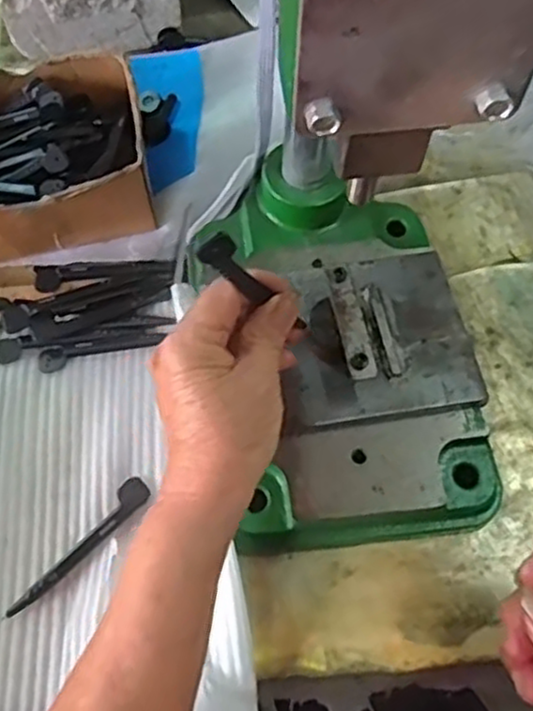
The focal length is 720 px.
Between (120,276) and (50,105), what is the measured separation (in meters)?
0.134

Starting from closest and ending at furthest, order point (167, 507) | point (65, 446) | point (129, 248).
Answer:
point (167, 507)
point (65, 446)
point (129, 248)

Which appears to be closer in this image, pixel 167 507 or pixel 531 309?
pixel 167 507

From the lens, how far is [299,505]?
15.76 inches

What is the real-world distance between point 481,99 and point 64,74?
1.219ft

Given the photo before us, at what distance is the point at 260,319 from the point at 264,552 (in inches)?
5.77

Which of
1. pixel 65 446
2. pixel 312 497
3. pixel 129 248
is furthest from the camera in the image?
pixel 129 248

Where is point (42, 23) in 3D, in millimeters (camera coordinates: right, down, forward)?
(-180, -267, 547)

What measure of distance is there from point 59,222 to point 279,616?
10.90 inches

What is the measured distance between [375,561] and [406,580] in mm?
19

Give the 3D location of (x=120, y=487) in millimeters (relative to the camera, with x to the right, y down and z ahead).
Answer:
(-87, 77, 433)

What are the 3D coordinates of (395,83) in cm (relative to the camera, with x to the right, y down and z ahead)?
(4.1, -8.6, 22.3)

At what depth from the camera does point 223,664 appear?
38.2 centimetres

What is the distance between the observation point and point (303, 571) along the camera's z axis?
422mm

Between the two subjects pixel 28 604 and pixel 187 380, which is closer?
pixel 187 380

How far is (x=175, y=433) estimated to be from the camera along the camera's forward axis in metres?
0.326

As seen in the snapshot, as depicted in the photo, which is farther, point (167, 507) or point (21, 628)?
point (21, 628)

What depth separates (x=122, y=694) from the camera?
28.4 centimetres

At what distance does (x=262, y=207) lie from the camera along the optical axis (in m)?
0.485

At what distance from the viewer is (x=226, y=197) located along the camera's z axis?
0.494 metres

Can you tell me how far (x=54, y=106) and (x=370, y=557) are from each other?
36.2 centimetres

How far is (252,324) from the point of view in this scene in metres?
0.347

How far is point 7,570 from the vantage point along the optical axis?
41.7 centimetres
